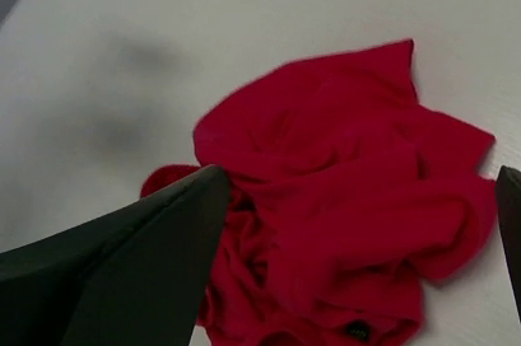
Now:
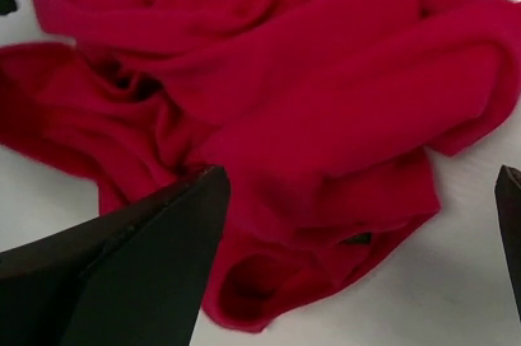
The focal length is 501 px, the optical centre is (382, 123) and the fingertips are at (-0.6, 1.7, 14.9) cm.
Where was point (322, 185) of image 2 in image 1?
[337, 271]
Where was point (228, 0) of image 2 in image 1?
[305, 154]
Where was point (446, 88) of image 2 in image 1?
[426, 223]
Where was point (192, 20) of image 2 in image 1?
[282, 162]
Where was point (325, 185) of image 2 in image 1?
[340, 273]
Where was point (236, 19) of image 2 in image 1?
[308, 164]
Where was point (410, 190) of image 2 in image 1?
[401, 299]
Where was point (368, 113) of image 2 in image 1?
[375, 230]
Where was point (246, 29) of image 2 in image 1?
[313, 171]
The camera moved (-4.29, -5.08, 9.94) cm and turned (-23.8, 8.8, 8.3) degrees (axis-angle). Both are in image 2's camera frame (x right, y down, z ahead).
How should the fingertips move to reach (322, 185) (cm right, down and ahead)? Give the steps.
Same point in image 1: (337, 271)
Lens distortion: small
Corrected for the turn = (337, 271) rotated by (23.8, -8.8, -8.3) degrees = (267, 70)
Shift in y = 70 - 185 = -115 px
Pixels from centre = 70 - 123 = -53 px
Depth = (focal length * move down - pixels from centre * move ahead) / shift = (501 * (-5.08) - (-53) * 9.94) / (-115) = (-2545.08 - (-526.82)) / (-115) = -2018.26 / (-115) = 17.6 cm
Right of the camera = (x - centre x) * depth / focal length = (322 - 382) * 17.6 / 501 = -2.1 cm
Down from the camera = (y - centre y) * depth / focal length = (185 - 123) * 17.6 / 501 = 2.2 cm
Offset = (right, down, depth) - fingertips = (-2.1, 2.2, 17.6) - (-0.6, 1.7, 14.9) = (-1.5, 0.5, 2.7) cm
Would closing now pinch that exact spot? no
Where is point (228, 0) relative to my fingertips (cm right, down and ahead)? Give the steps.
Same point in image 1: (305, 154)
Lens distortion: small
Corrected for the turn = (305, 154) rotated by (23.8, -8.8, -8.3) degrees = (205, -46)
Shift in y = -46 - 0 = -46 px
Pixels from centre = -46 - 123 = -169 px
Depth = (focal length * move down - pixels from centre * move ahead) / shift = (501 * (-5.08) - (-169) * 9.94) / (-46) = (-2545.08 - (-1679.86)) / (-46) = -865.22 / (-46) = 18.8 cm
Right of the camera = (x - centre x) * depth / focal length = (228 - 382) * 18.8 / 501 = -5.8 cm
Down from the camera = (y - centre y) * depth / focal length = (0 - 123) * 18.8 / 501 = -4.6 cm
Offset = (right, down, depth) - fingertips = (-5.8, -4.6, 18.8) - (-0.6, 1.7, 14.9) = (-5.2, -6.3, 3.9) cm
Would closing now pinch that exact spot? no
